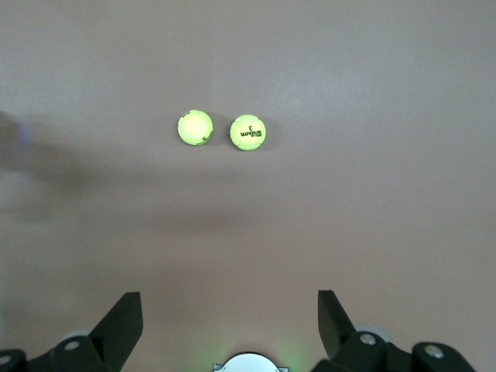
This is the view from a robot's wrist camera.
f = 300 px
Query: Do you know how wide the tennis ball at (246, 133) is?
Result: 6.6 cm
